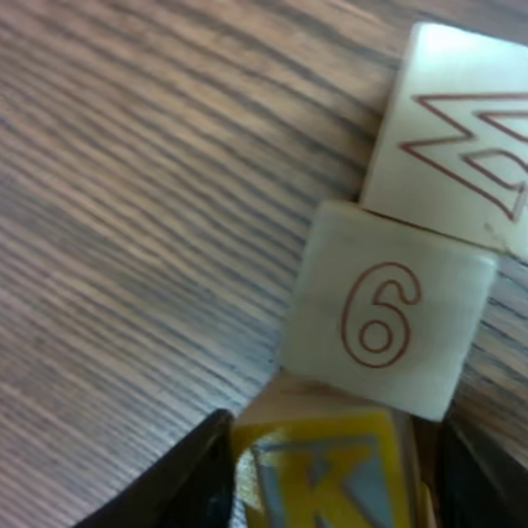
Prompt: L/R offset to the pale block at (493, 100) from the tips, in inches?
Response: right: 0.9 inches

